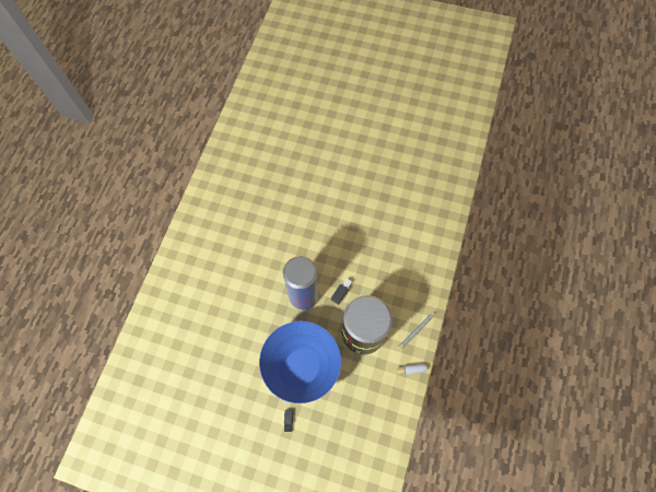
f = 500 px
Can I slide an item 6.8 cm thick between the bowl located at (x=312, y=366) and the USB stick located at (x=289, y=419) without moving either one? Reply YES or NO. NO
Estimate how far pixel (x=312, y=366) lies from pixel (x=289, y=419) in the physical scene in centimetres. 9.2
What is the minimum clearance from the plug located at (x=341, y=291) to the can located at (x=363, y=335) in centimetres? 2.8
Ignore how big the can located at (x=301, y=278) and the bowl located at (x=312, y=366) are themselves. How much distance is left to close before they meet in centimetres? 3.3
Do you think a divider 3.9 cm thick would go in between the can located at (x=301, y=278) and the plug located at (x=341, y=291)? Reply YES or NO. NO
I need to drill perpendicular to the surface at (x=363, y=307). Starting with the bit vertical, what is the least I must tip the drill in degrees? 0
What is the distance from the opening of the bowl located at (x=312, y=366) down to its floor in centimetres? 5.8
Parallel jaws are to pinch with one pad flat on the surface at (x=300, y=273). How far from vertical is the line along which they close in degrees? 0
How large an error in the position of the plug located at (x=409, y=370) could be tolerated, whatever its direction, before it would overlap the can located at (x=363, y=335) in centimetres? 4.3
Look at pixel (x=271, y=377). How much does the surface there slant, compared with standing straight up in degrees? 31
